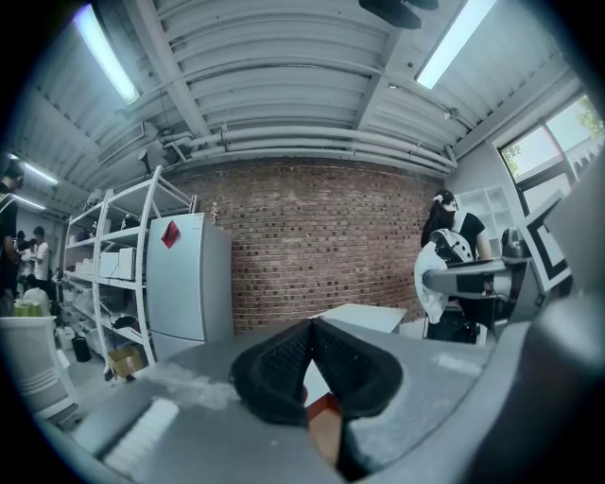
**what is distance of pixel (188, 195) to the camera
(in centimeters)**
142.1cm

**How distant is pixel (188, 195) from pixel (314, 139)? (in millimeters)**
1630mm

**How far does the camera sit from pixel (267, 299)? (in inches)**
51.2in

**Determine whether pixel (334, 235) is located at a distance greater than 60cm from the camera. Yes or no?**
Yes

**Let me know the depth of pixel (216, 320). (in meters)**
0.878m

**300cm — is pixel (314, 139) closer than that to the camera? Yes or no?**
Yes

